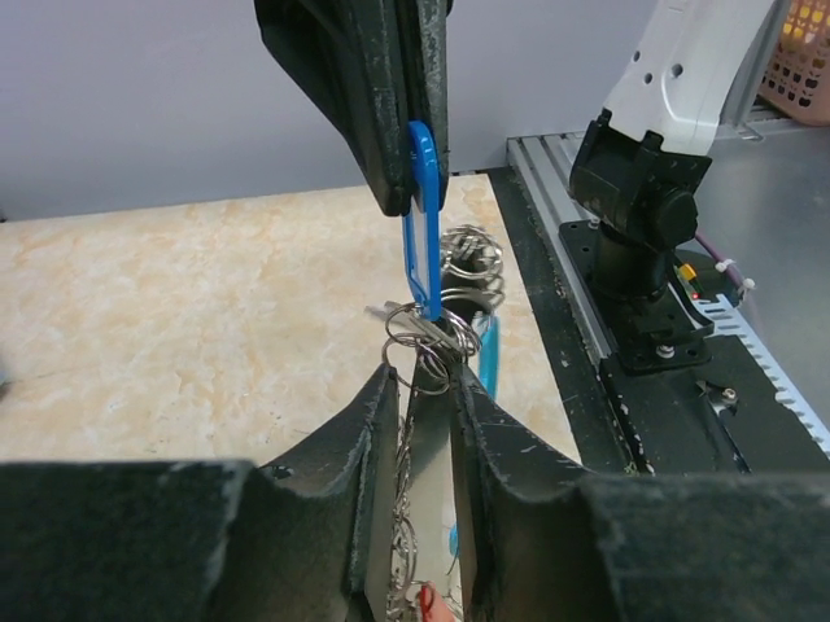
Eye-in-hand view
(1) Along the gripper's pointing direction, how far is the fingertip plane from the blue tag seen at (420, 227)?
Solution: The blue tag seen at (420, 227) lies ahead of the gripper tips, along the gripper axis, by 0.005 m.
